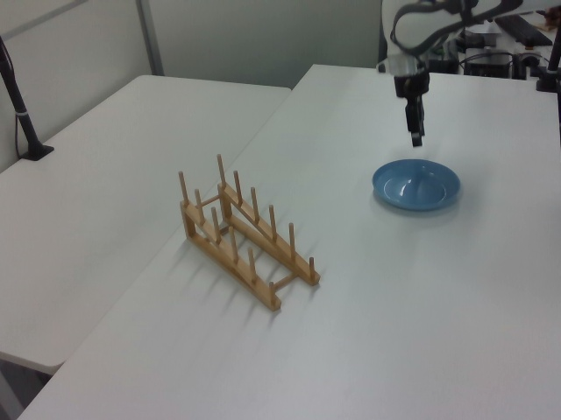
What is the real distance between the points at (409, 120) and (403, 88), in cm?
7.5
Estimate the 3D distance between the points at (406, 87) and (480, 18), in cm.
26.2
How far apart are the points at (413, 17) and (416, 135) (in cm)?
29.0
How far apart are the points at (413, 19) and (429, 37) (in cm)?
4.6
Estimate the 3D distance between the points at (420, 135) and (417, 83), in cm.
11.9
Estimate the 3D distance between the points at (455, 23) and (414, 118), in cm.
25.3
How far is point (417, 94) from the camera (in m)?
1.225
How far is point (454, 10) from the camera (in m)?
1.002
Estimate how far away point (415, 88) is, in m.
1.220
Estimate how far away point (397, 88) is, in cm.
124.5
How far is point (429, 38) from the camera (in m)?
1.050
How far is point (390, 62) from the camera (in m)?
1.223
